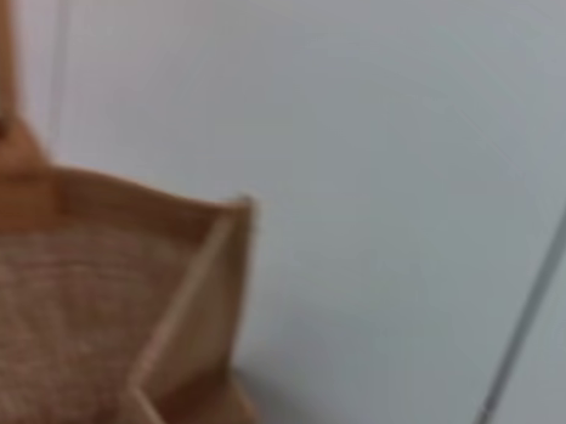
Quick check: how far is the spot at pixel column 64, row 122 from the spot at pixel column 535, row 75 (metres)?
Around 0.374 m, point to point.

Is the spot at pixel column 281, row 246 more than 0.3 m from where the picture was taken?
yep

The spot at pixel column 355, row 152 is how far from the camera (metres)?
Somewhere near 0.398 m.

The spot at pixel column 64, row 122 closer than the spot at pixel column 290, row 220?
nope

Please report the distance between the lens and the spot at pixel column 535, row 75. Report lengths in metres.
0.324 m, roughly.

Determine whether the spot at pixel column 454, row 30 is positioned at a distance of less than 0.5 m from the camera.
yep

How far is the spot at pixel column 454, row 30 from the spot at pixel column 355, row 152 (metres)?
Approximately 0.084 m.

